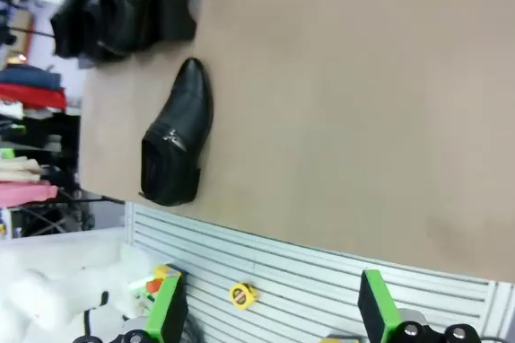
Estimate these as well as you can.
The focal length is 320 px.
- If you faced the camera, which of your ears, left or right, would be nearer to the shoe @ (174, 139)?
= right
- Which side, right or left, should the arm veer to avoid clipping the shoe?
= right
